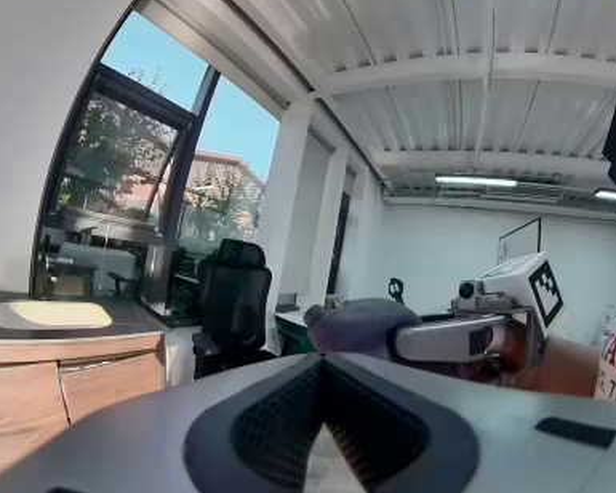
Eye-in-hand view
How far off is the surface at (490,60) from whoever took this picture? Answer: 1.22 metres
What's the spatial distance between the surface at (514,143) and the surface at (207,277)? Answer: 3.77 metres
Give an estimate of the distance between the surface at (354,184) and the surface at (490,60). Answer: 2.69 metres
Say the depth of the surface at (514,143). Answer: 2.39 metres
